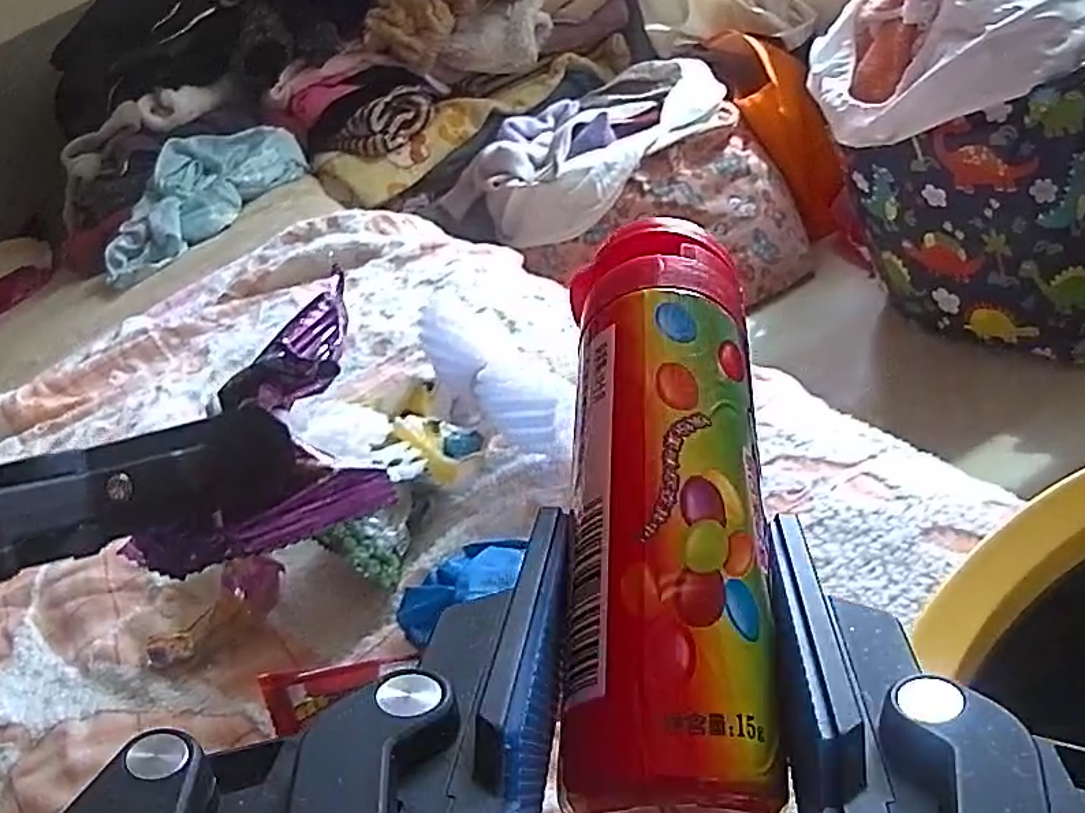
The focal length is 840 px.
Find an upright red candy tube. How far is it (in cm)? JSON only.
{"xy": [668, 515], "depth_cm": 10.2}
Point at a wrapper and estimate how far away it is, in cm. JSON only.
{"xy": [269, 521], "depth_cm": 16.0}
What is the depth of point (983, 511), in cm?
31.0
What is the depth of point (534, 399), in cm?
34.0
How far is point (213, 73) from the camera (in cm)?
157.0
